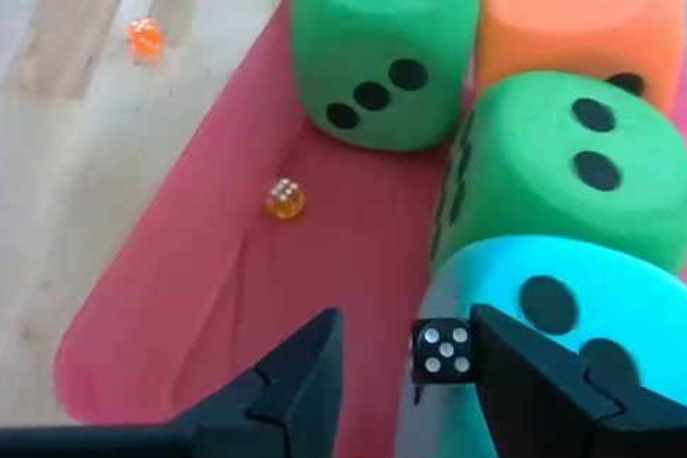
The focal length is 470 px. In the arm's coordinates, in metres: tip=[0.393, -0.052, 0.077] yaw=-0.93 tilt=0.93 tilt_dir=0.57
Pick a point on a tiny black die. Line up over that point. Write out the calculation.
Tiny black die: pixel (444, 350)
Spot straight below the gripper: (416, 333)
Error right in the image ~ 0.006 m
Error up in the image ~ -0.004 m
Image right, in the arm's axes = (cos(yaw), sin(yaw)) = (cos(-0.93), sin(-0.93)) = (0.598, -0.802)
Image up, in the arm's axes = (-sin(yaw), cos(yaw)) = (0.802, 0.598)
Move = error right * image right + error up * image up = 0.006 * (0.598, -0.802) + (-0.004) * (0.802, 0.598) = (0.000, -0.007) m
Target = tip + move = (0.393, -0.052) + (0.000, -0.007) = (0.393, -0.059) m
Length of the move = sqrt(0.000**2 + (-0.007)**2) = 0.007 m
Already lined up (within 0.02 m)? 0.007 < 0.02, so yes
